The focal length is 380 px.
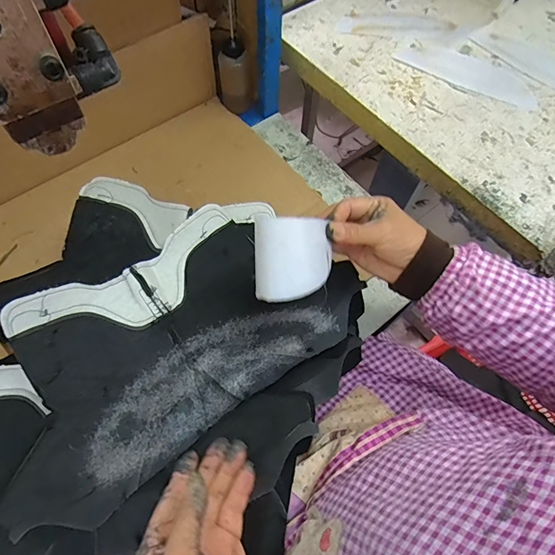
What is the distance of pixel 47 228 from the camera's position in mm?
494

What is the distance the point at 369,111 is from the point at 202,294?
358mm

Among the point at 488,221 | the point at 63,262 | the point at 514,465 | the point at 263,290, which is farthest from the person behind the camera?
the point at 488,221

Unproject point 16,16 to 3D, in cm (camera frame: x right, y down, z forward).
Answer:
(-9.4, -9.4, 13.5)

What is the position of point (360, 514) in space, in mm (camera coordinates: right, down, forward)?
(65, 186, 295)

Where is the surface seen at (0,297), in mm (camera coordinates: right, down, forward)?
(-308, 23, 417)

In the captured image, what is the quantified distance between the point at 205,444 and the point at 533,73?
69.5 cm

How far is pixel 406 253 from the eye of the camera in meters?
0.356

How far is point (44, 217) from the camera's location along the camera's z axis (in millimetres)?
502

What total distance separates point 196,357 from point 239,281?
95 mm

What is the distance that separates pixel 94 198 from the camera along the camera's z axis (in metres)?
0.439

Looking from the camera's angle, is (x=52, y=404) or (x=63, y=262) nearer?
(x=52, y=404)

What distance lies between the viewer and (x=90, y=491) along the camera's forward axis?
12.85 inches

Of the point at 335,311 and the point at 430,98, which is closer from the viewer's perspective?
the point at 335,311

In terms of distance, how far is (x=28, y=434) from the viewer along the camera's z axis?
13.73 inches

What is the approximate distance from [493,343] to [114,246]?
406mm

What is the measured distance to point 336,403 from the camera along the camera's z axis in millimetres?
504

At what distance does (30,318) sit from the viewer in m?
0.354

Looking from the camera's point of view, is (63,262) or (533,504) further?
(63,262)

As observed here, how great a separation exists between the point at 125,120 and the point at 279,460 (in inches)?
19.92

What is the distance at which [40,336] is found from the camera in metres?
0.354

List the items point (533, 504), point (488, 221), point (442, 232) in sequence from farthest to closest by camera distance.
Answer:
point (442, 232), point (488, 221), point (533, 504)

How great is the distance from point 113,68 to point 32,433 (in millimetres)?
330
